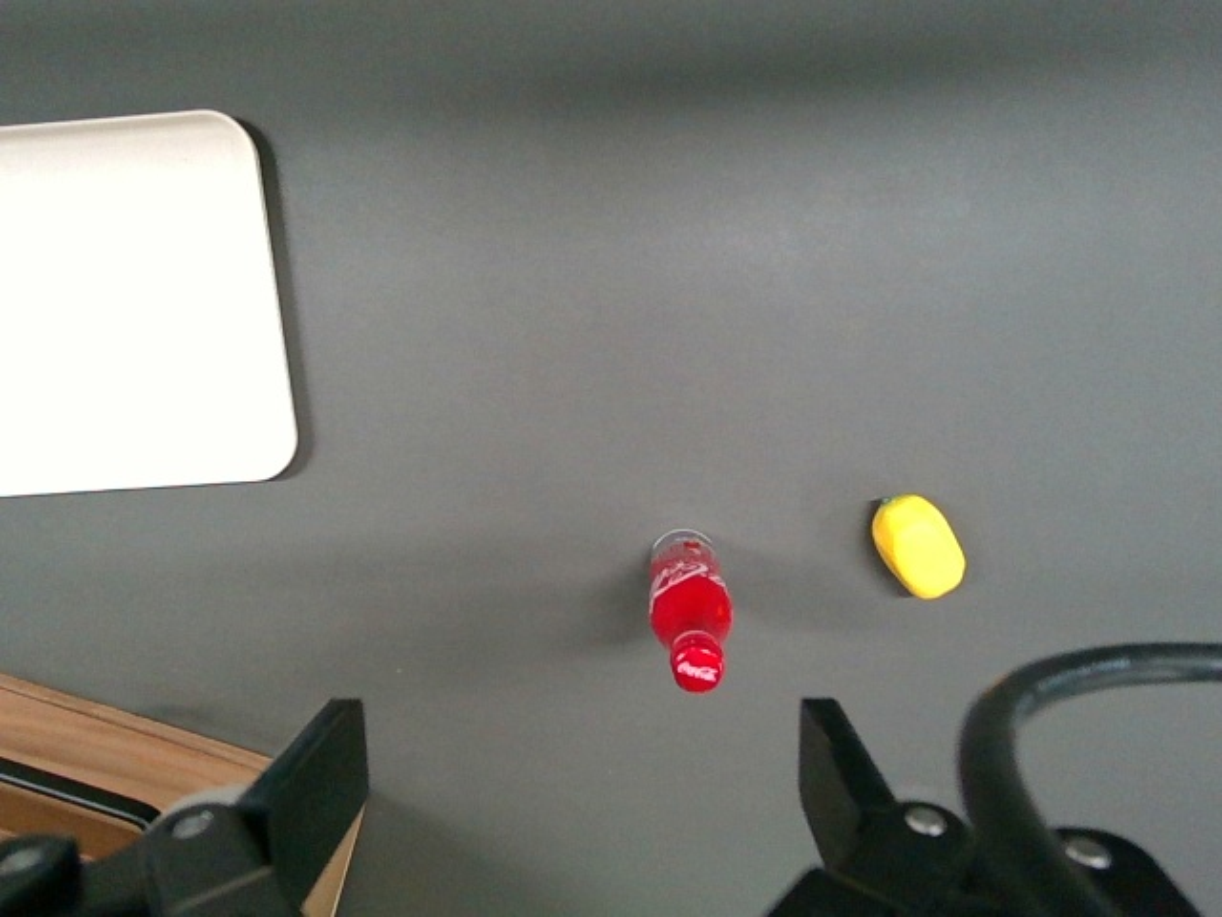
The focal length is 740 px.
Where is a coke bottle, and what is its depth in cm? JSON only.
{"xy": [688, 616], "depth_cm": 41.6}
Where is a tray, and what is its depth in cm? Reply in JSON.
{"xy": [134, 295], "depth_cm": 54.3}
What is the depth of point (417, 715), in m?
0.592
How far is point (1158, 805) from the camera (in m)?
0.591
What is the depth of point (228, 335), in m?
0.546
